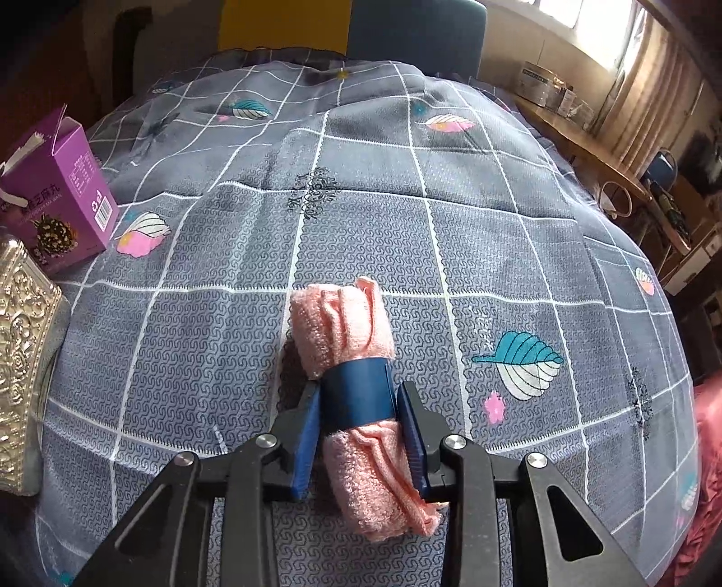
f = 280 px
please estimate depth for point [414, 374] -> 15.6 cm
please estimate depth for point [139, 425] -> 11.8 cm
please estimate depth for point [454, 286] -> 19.0 cm
